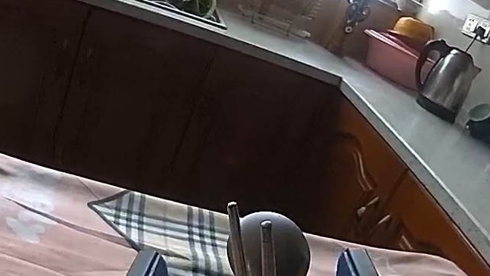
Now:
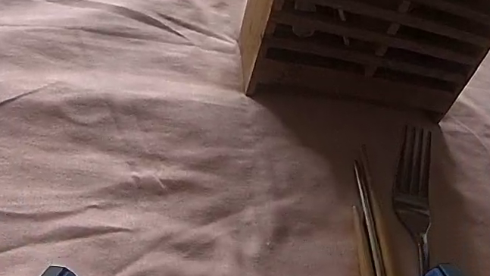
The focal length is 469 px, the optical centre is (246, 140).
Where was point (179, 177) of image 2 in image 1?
out of view
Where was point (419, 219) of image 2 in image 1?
out of view
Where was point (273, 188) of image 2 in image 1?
out of view
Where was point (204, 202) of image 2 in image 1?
out of view
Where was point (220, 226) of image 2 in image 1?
out of view
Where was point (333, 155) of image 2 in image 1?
out of view
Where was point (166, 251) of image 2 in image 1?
out of view
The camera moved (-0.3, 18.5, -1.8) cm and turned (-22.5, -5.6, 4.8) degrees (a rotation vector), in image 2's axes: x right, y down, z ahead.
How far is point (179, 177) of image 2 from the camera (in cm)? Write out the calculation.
In image 1: out of view, so can't triangulate
Estimated depth ≈ 21.2 cm
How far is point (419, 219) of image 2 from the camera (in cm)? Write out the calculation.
In image 1: out of view, so can't triangulate
Estimated depth ≈ 23.3 cm
